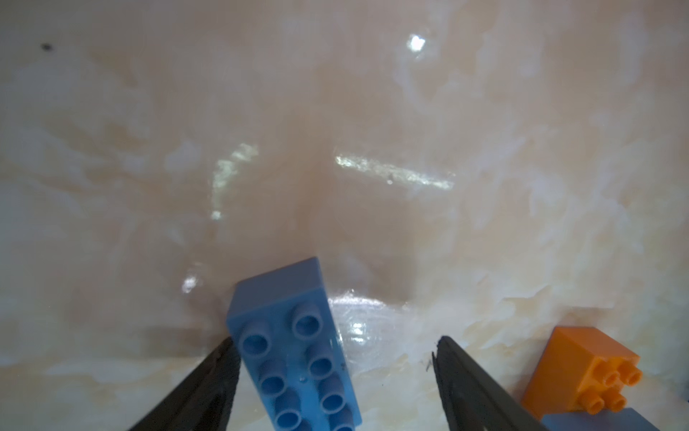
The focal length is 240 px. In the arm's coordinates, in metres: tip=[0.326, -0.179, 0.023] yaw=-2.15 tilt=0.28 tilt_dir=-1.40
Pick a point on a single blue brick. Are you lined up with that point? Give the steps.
Single blue brick: pixel (294, 355)
Where the gripper would land: (340, 347)
Error right in the image: about -0.018 m
Error up in the image: about 0.011 m (measured in the arm's xy plane; from this camera angle, the point appears below the landing spot)
Image right, in the arm's axes = (cos(yaw), sin(yaw)) = (cos(-2.15), sin(-2.15)) = (-0.547, -0.837)
Image up, in the arm's axes = (-sin(yaw), cos(yaw)) = (0.837, -0.547)
Move = error right * image right + error up * image up = -0.018 * (-0.547, -0.837) + 0.011 * (0.837, -0.547) = (0.019, 0.009) m
Goal = tip + move = (0.326, -0.179) + (0.019, 0.009) = (0.345, -0.170) m
Distance to move = sqrt(0.019^2 + 0.009^2) = 0.021 m
Lined up (within 0.02 m)? 0.021 >= 0.02, so no
